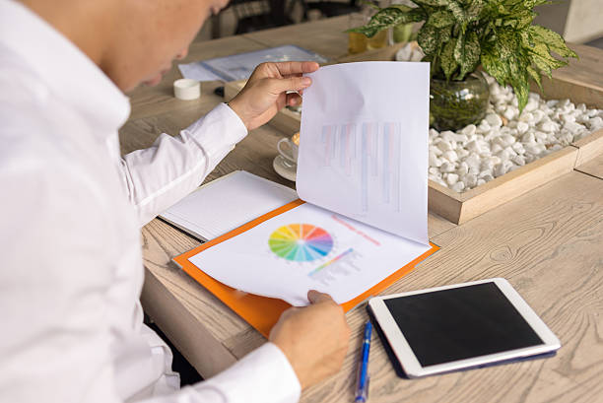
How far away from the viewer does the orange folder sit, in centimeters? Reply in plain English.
It's about 112.9 centimetres away.
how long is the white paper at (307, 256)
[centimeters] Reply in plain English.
Roughly 34.1 centimetres.
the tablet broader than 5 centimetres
yep
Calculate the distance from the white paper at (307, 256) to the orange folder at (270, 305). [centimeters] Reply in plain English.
Looks like 11.4 centimetres.
